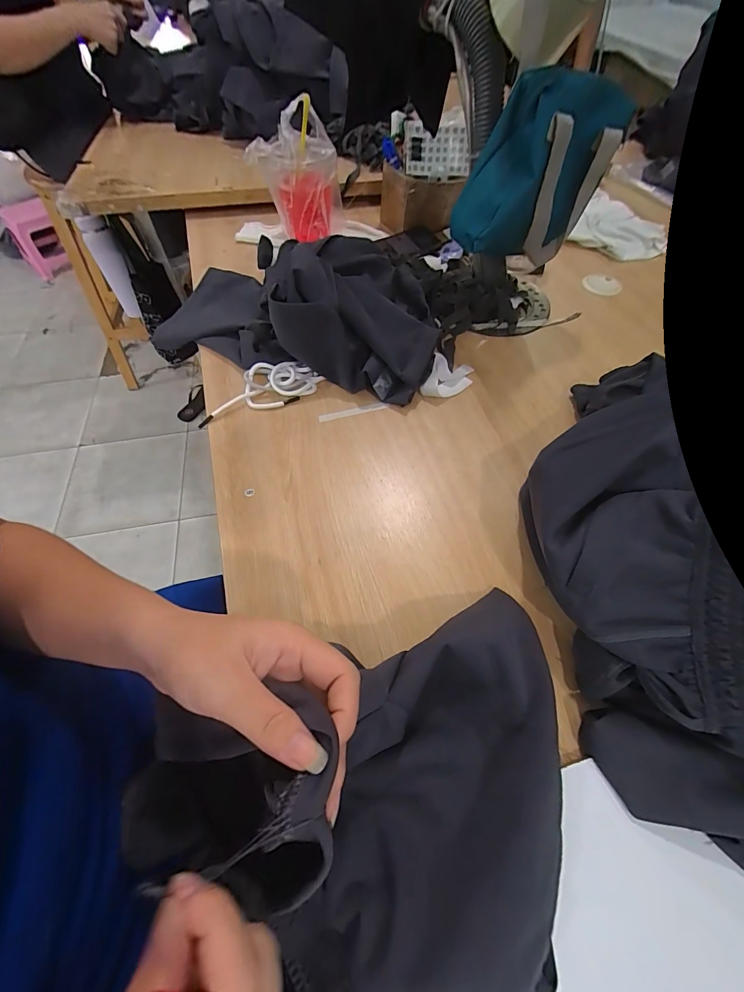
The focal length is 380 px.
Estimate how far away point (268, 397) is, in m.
0.510
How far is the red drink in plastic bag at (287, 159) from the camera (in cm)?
68.7
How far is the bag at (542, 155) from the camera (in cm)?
46.1
